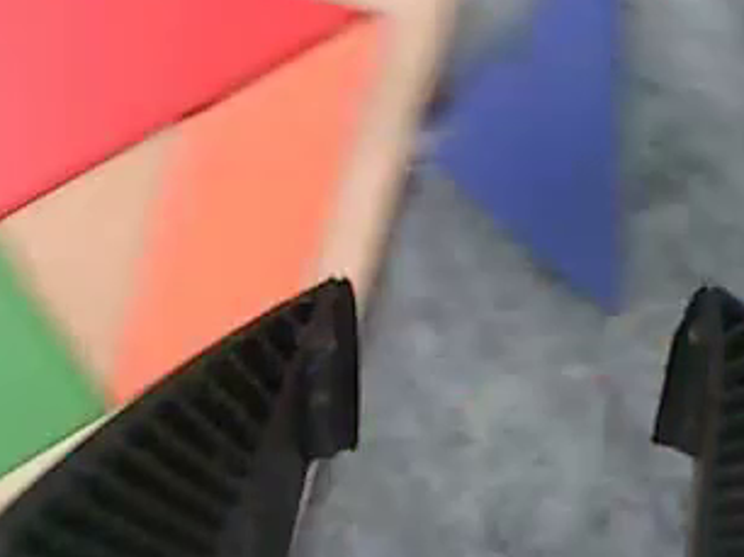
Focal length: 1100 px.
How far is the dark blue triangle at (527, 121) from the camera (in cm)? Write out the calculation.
Physical size ≈ 3.4 cm
Opposite edges: (436, 120), (621, 123)
Size in the image = √((621 − 436)² + (123 − 120)²) = 185 px
Depth = focal length × physical size ÷ size in the image = 1100 × 3.4 ÷ 185 = 20.2 cm
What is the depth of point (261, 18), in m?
0.182
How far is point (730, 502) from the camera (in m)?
0.093
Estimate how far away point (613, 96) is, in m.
0.196
